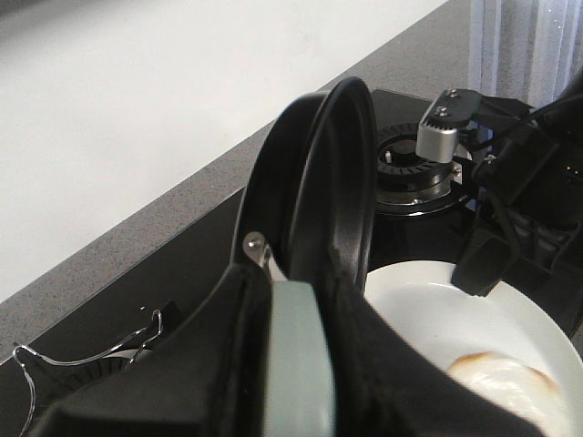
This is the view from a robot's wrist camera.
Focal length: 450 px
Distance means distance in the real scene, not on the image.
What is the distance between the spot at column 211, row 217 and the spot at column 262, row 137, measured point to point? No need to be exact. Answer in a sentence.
A string stretched from the spot at column 211, row 217 to the spot at column 262, row 137 would measure 0.19 meters.
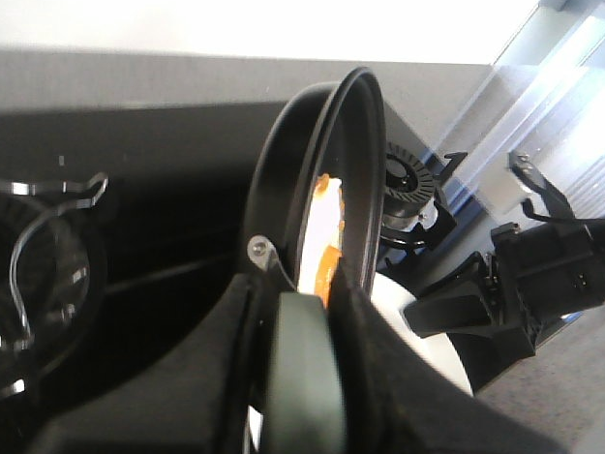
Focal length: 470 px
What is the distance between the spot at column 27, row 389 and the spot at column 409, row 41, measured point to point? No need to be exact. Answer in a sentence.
A string stretched from the spot at column 27, row 389 to the spot at column 409, row 41 would measure 0.76 meters.
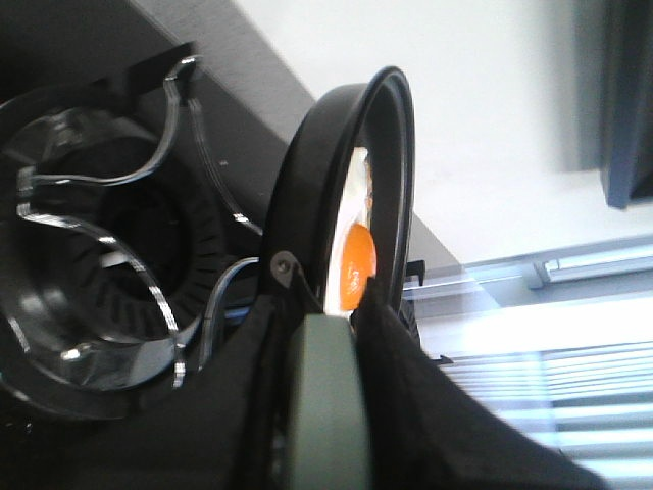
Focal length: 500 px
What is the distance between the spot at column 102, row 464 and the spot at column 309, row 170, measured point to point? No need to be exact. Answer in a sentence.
A string stretched from the spot at column 102, row 464 to the spot at column 309, row 170 would measure 0.10 meters.
